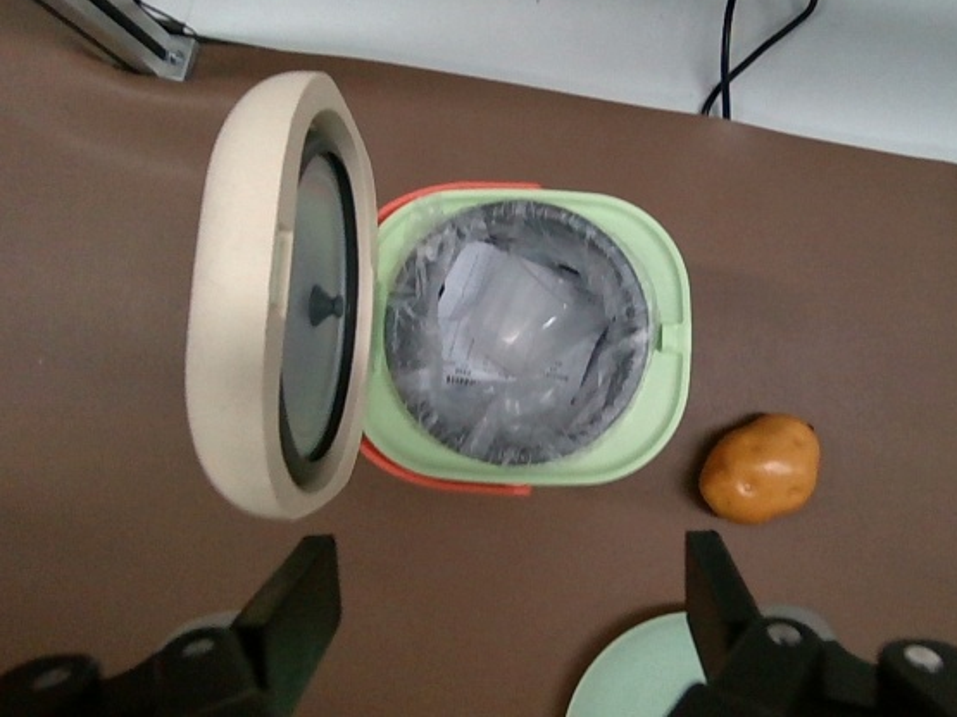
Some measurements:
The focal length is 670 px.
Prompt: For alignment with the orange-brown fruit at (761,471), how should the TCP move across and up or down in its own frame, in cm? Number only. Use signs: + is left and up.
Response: [-14.8, -10.2]

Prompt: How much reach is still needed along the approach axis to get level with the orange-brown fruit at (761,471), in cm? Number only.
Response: 29.6

